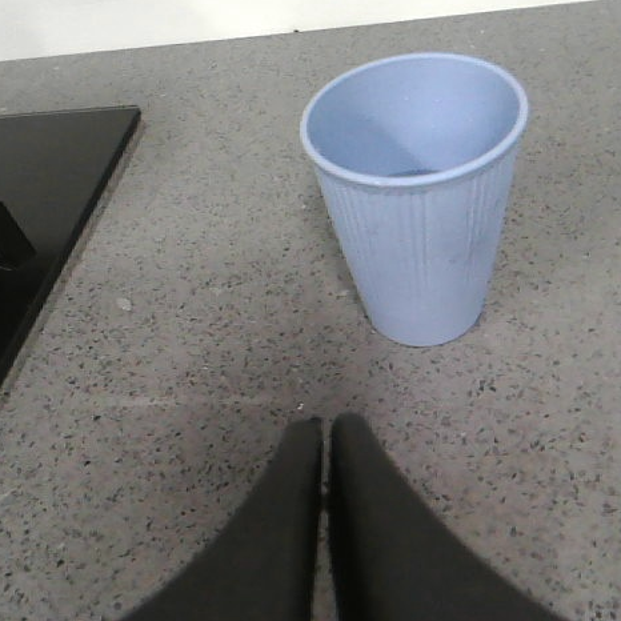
The gripper is lined up with the light blue ribbed cup near (409, 136) once it moves 36 mm right and 33 mm up.
The gripper's remaining advance to be level with the light blue ribbed cup near (409, 136) is 187 mm.
